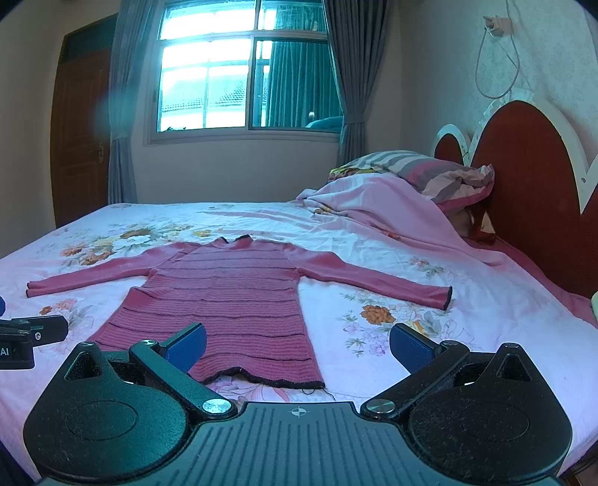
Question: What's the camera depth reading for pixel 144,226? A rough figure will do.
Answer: 96cm

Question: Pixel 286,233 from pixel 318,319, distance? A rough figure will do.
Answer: 46cm

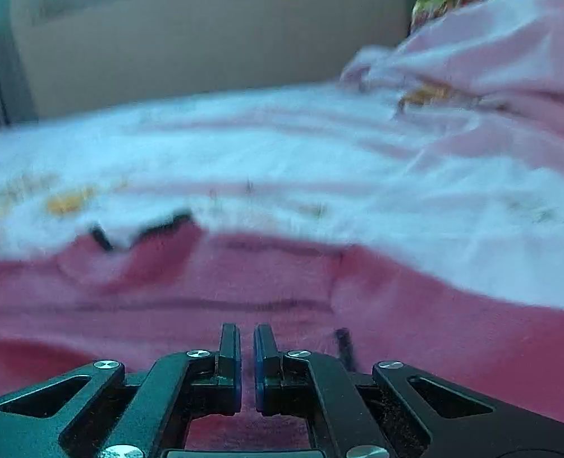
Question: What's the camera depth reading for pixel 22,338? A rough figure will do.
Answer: 20cm

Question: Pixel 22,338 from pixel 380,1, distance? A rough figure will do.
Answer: 158cm

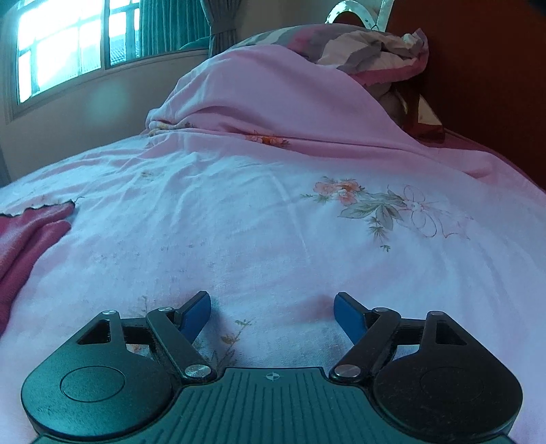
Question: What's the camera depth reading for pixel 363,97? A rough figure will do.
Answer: 36cm

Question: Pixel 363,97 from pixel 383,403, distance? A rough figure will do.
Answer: 43cm

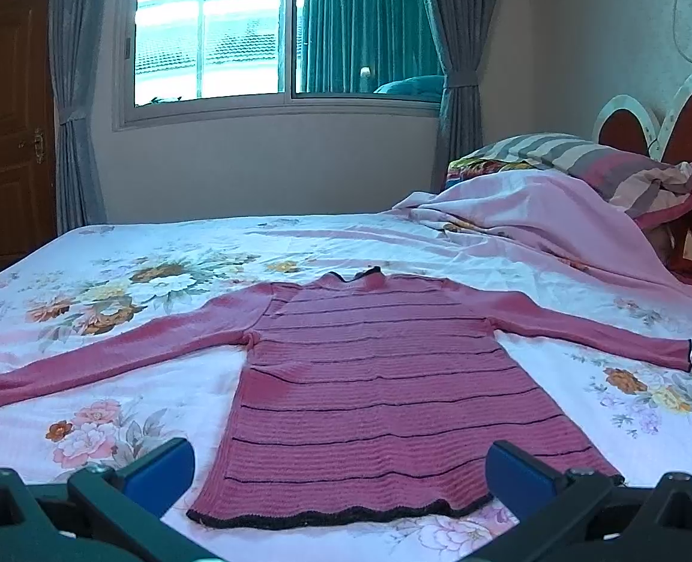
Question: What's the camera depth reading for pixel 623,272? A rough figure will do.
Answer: 84cm

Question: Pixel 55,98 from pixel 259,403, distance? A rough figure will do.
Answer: 210cm

